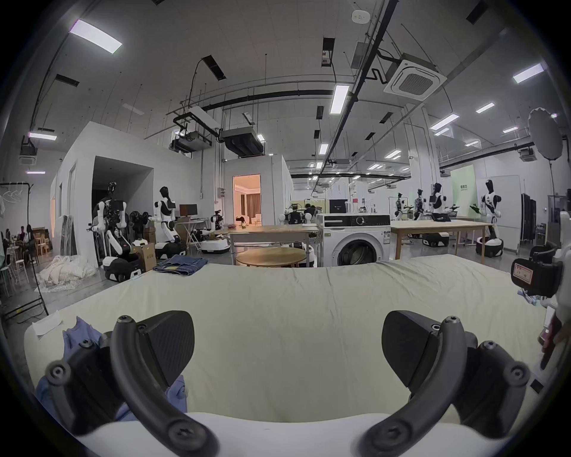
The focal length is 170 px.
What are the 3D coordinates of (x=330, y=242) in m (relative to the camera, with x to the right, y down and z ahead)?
(0.348, 0.104, 1.286)

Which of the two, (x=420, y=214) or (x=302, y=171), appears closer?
(x=420, y=214)

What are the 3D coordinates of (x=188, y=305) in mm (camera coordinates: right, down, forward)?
(-327, 259, 477)

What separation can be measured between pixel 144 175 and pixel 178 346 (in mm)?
5566

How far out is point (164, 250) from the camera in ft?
9.27

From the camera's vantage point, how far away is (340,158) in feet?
27.65

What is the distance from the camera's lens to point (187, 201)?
202.39 inches

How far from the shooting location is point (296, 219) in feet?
8.85

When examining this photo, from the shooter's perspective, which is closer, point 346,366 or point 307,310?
point 346,366

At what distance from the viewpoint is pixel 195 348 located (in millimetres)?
290

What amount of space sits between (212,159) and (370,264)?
6.25 meters

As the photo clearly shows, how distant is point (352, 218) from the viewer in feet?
4.11

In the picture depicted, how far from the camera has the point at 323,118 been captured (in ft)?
22.00

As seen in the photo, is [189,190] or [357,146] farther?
[357,146]

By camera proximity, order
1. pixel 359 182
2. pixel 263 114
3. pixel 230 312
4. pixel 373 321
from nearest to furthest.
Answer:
pixel 373 321 → pixel 230 312 → pixel 263 114 → pixel 359 182

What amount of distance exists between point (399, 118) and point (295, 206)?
7564 mm

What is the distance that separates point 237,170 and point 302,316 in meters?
6.61

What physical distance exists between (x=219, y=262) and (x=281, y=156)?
15.685ft

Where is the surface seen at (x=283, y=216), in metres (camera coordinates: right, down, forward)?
(-0.036, -0.211, 2.770)

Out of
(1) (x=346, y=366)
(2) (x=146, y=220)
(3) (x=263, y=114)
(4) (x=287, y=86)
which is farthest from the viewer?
(3) (x=263, y=114)

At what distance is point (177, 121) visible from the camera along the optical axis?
3881 mm

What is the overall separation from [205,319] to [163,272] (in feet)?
1.76

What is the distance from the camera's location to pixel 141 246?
2108 millimetres
